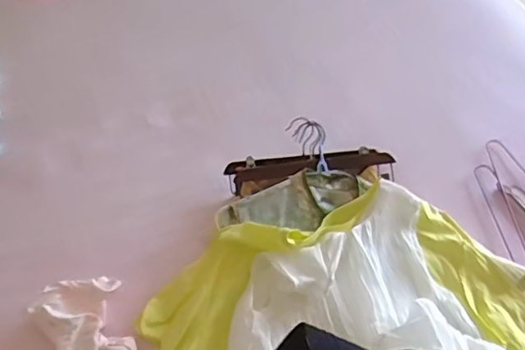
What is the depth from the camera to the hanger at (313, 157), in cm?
106.8
